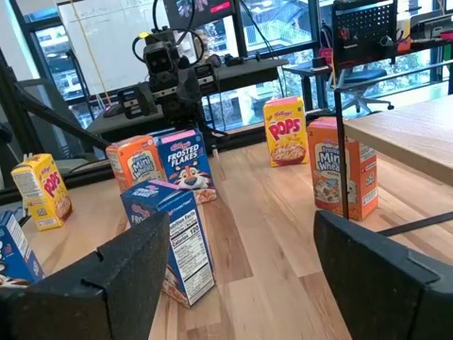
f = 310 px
Tell me whether the orange box at (360, 155) has to head closer to the camera or farther from the camera to reach the yellow cereal box at (37, 178). farther
Is the yellow cereal box at (37, 178) narrow enough to go between the gripper's fingers at their full opening of 5 cm? No
Relative to the yellow cereal box at (37, 178), tell me if the orange box at (360, 155) is right or left in the image. right
